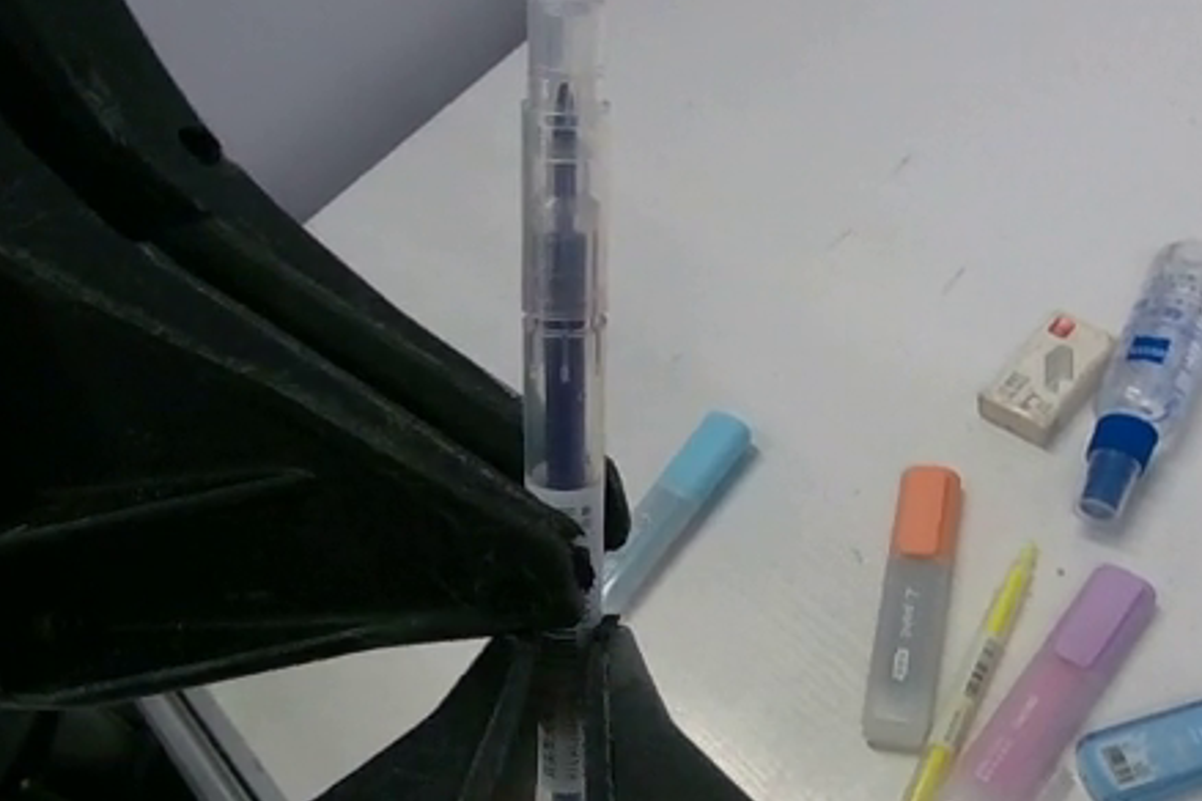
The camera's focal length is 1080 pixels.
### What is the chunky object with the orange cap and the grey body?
It is a highlighter marker.

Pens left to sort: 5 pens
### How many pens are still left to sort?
There are 5 pens left to sort.

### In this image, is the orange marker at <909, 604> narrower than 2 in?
Yes.

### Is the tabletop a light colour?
Yes, it's whitish.

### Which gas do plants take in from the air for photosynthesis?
Carbon dioxide

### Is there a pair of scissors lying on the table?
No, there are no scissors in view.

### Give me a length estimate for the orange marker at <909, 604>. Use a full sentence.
Based on the photo, the length of the orange marker at <909, 604> is estimated at 4.5 in.

